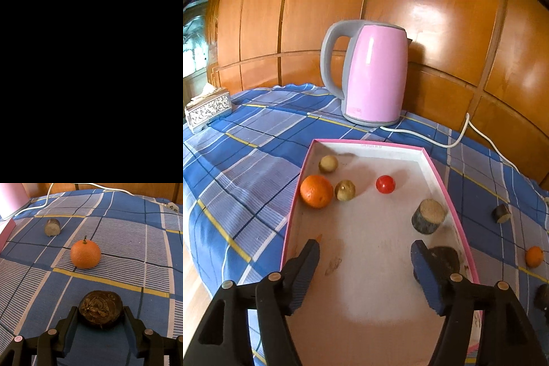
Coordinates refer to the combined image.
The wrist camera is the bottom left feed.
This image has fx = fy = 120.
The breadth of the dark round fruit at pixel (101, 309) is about 42 mm.
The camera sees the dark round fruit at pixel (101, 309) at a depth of 103 mm.
